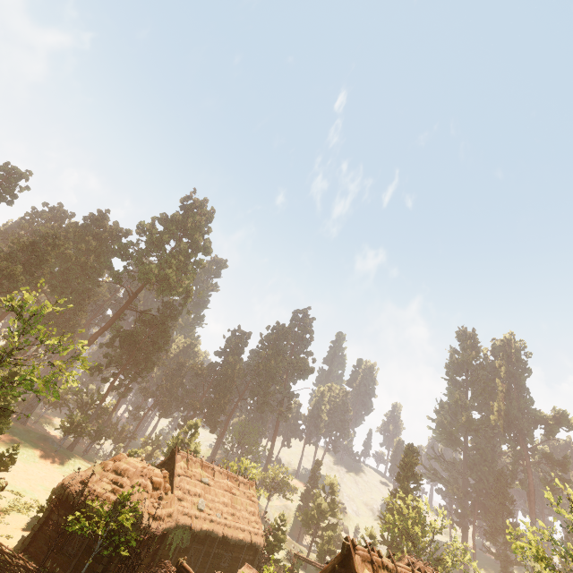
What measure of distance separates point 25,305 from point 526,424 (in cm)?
10309

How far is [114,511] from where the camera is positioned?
18578 mm

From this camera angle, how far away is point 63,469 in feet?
125

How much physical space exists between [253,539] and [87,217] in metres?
64.8

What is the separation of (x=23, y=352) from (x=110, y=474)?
162ft

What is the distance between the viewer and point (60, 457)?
39.8 meters

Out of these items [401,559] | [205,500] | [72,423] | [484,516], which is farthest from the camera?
[484,516]

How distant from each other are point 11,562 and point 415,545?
136ft

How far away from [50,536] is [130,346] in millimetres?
42525

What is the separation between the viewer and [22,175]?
48.6 metres

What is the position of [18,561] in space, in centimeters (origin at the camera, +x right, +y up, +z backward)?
(-1476, -1516, -1577)

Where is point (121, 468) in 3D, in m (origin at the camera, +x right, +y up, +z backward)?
(-12.30, -13.56, -21.33)

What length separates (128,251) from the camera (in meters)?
55.2

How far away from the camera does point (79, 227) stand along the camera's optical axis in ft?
193

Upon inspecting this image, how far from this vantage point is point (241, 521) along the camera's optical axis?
2962 cm

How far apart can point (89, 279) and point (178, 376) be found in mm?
28910

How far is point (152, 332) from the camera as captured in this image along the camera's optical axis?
6538 centimetres

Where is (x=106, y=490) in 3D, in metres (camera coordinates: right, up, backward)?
(-12.52, -14.21, -19.98)

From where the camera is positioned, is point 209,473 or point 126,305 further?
point 126,305

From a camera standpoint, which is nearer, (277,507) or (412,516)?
(412,516)

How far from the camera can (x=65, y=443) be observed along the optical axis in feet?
173

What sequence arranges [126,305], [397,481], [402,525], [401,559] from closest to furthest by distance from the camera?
1. [401,559]
2. [402,525]
3. [397,481]
4. [126,305]

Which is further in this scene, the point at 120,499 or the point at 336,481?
the point at 336,481
